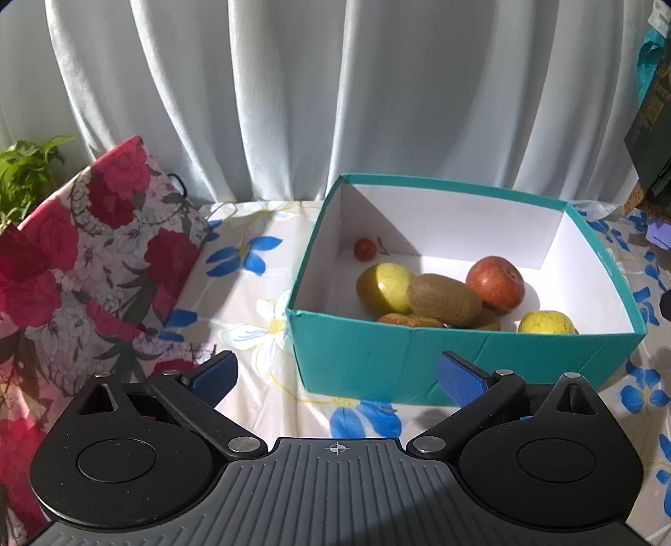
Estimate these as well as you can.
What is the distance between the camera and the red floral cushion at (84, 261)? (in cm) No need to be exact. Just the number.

25

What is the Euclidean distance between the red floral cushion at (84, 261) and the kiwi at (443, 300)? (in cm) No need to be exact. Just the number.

36

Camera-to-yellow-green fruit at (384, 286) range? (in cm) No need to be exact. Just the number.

29

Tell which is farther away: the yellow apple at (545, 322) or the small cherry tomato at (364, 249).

small cherry tomato

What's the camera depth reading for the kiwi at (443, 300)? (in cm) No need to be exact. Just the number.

25

